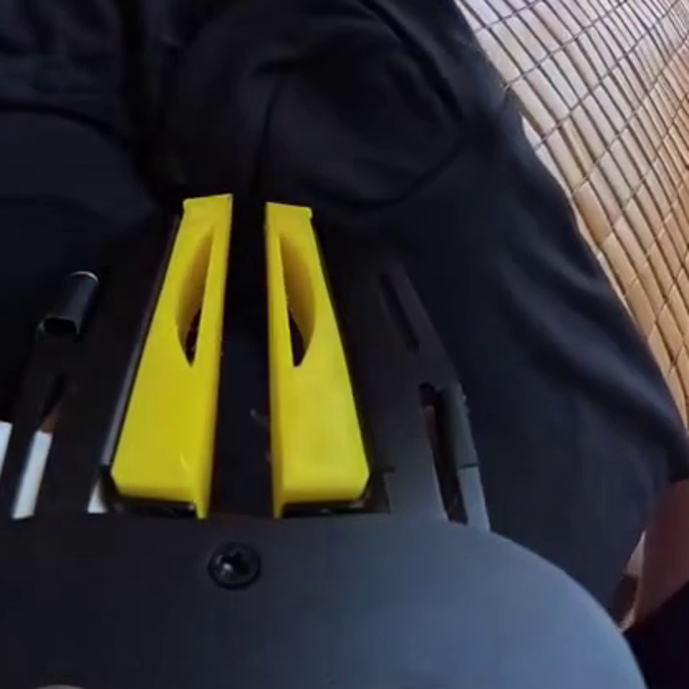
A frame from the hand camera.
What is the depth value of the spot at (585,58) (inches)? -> 10.6in
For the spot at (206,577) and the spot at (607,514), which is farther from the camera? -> the spot at (607,514)
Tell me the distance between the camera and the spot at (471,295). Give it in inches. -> 7.7in
